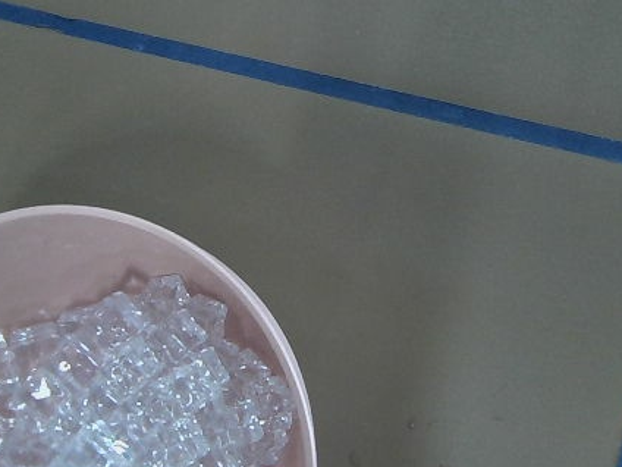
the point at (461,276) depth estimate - 0.335m
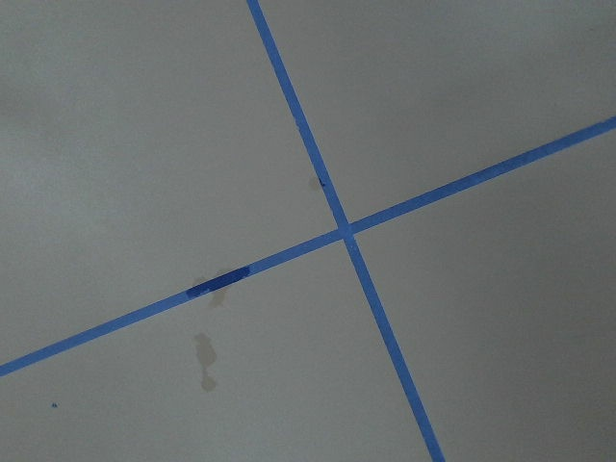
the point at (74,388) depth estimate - 0.421m
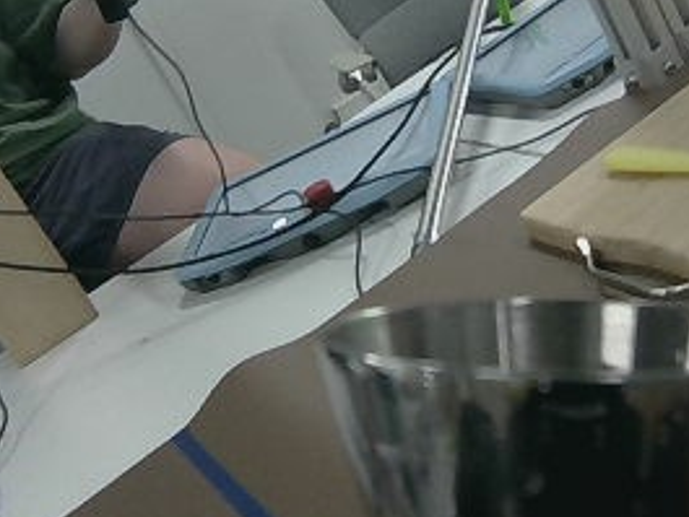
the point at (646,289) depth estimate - 0.563m
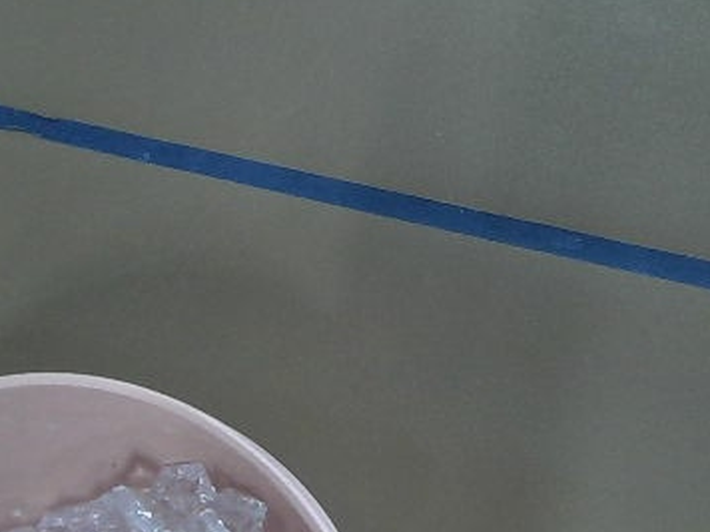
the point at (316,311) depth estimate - 0.356m
